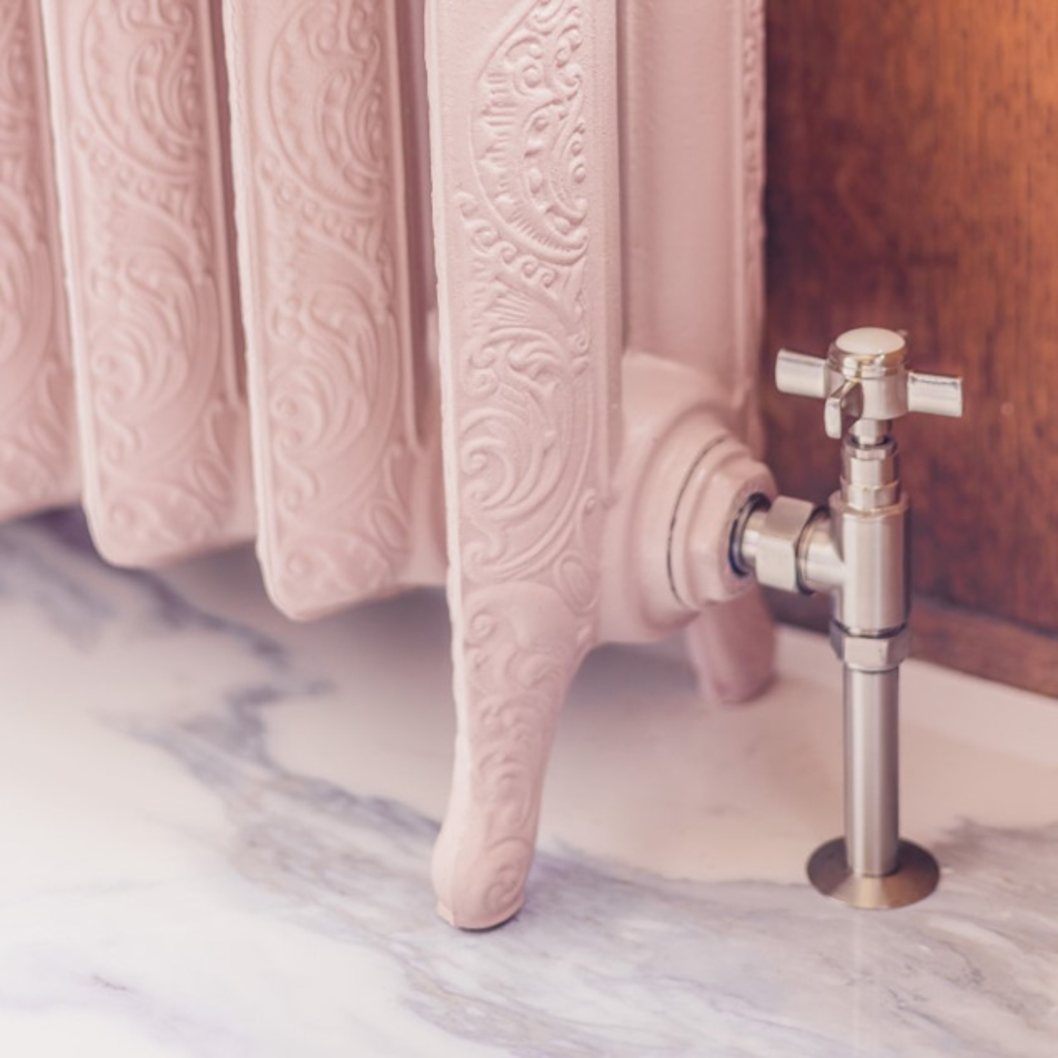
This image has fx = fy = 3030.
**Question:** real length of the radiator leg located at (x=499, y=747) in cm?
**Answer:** 11.6

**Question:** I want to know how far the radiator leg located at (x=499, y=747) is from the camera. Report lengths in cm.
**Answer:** 102.0

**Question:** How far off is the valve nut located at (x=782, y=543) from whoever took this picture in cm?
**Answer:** 103.0

